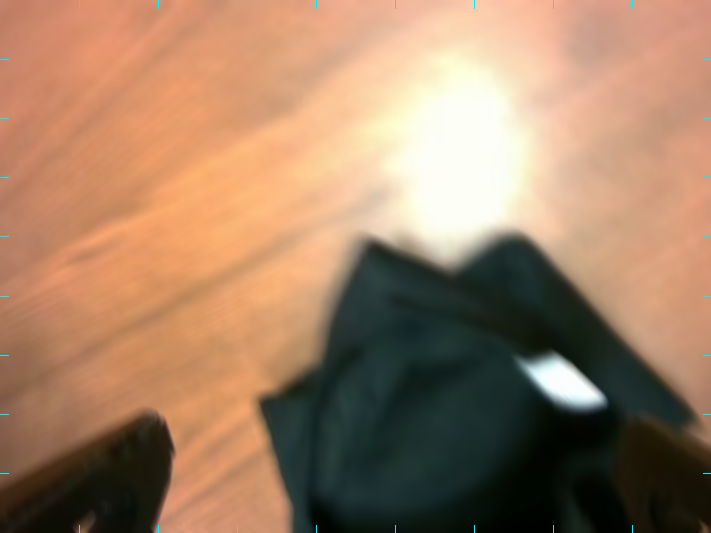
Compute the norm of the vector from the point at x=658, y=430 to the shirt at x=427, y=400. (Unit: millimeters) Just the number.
239
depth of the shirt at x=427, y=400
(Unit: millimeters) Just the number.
311
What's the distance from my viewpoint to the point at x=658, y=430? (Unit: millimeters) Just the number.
79
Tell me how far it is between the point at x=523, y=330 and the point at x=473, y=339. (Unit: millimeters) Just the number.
32
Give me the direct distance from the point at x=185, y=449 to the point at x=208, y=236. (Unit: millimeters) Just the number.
157
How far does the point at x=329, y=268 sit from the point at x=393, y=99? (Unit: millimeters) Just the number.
118
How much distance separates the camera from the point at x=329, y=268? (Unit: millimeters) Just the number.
326
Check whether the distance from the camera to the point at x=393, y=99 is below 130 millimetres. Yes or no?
no
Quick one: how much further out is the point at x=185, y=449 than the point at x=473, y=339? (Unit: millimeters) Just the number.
61
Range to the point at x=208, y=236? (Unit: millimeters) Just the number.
348
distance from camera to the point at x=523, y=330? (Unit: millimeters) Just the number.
293
